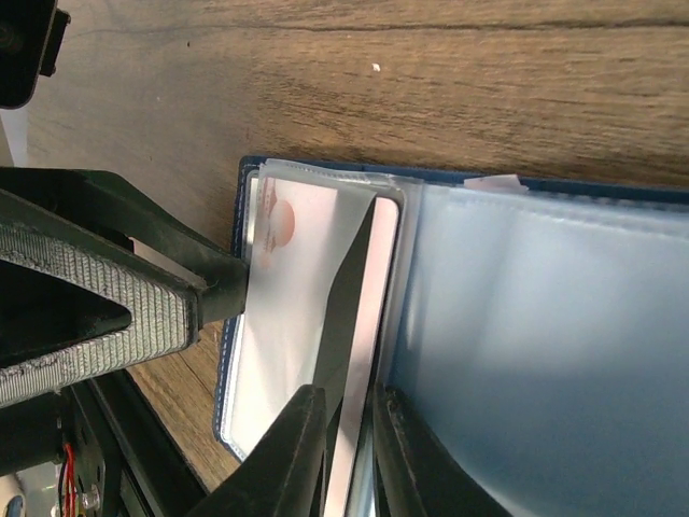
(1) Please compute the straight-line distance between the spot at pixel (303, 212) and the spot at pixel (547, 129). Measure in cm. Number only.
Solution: 6.1
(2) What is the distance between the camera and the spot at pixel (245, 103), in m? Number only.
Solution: 0.145
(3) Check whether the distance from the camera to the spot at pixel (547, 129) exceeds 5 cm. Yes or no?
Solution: yes
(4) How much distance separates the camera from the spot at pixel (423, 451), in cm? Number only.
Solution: 6.4
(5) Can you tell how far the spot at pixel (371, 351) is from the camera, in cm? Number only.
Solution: 9.4
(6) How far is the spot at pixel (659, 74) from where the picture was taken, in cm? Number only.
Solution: 6.4
